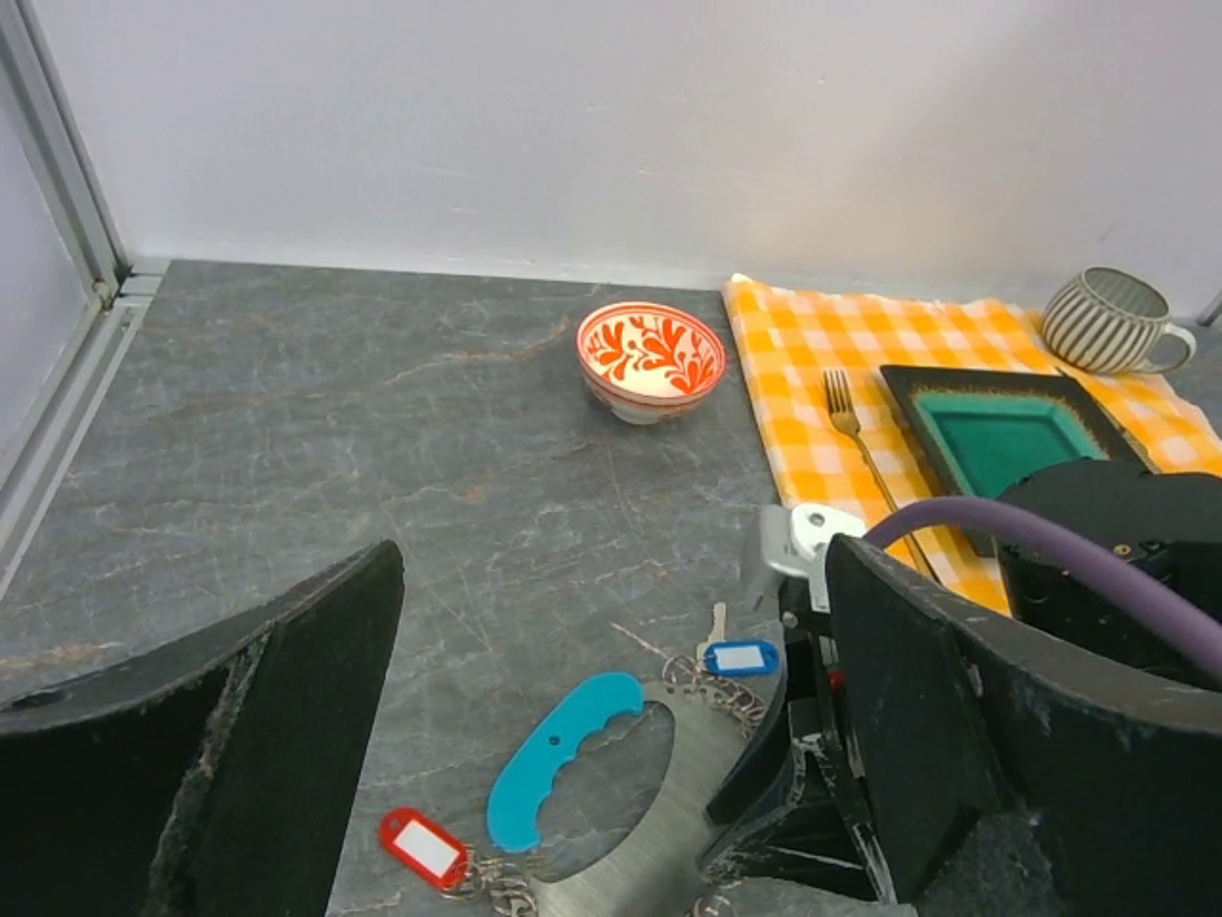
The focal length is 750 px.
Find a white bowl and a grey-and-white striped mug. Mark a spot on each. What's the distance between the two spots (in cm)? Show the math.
White bowl: pixel (650, 356), depth ≈ 61.4 cm
Grey-and-white striped mug: pixel (1108, 318), depth ≈ 69.4 cm
Gap in the image plane ≈ 43.5 cm
Depth gap = 69.4 - 61.4 = 8.0 cm
Straight-line distance = sqrt(gap in the image plane^2 + depth gap^2) = sqrt(43.5^2 + 8.0^2) = 44.2 cm
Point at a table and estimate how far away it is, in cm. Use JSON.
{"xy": [384, 440], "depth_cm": 54.3}
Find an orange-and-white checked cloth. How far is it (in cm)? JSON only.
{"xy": [793, 409], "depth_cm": 61.7}
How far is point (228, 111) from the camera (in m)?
0.59
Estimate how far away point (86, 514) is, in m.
0.46
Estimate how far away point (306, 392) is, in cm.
56.2
